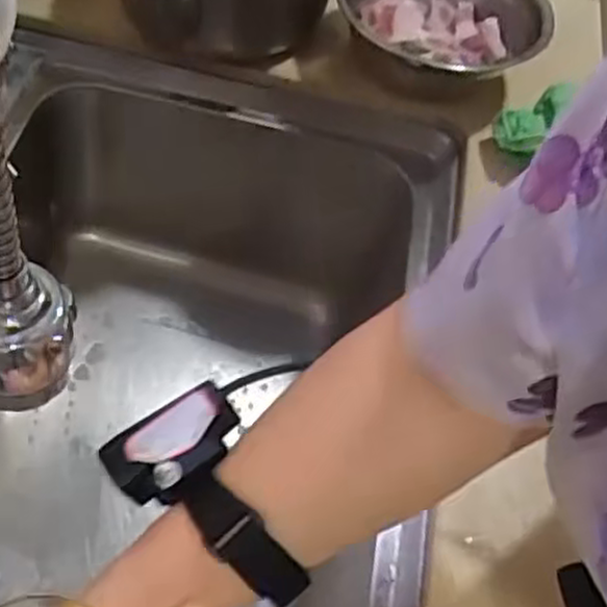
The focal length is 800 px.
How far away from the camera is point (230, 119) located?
0.69 m

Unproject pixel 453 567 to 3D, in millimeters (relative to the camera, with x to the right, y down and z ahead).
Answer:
(77, 143, 452)

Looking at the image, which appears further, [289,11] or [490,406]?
[289,11]

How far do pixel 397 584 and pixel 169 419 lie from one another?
0.18 metres

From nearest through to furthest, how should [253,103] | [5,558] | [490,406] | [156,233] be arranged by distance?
[490,406] → [5,558] → [253,103] → [156,233]

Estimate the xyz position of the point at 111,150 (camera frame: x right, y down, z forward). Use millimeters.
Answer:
(-178, -142, 717)

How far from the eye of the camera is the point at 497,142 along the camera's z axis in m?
0.65

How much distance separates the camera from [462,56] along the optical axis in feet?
2.32

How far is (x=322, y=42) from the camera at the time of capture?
2.220 feet

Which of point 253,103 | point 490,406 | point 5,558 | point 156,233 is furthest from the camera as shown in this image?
point 156,233

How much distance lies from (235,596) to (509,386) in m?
0.15

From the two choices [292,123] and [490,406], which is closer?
[490,406]

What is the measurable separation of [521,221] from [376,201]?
0.41 m

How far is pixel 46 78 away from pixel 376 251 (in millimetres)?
329

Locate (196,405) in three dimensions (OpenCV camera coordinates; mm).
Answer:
(-52, 48, 373)

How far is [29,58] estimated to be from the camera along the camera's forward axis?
2.195 feet

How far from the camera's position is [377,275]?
750 millimetres

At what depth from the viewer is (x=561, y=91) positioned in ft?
2.12

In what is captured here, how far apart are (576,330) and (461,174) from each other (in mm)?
403

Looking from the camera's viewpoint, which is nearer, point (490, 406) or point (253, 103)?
point (490, 406)

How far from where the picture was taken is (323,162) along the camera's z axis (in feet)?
2.30

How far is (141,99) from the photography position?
2.246 feet

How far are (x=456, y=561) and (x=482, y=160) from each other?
0.33m
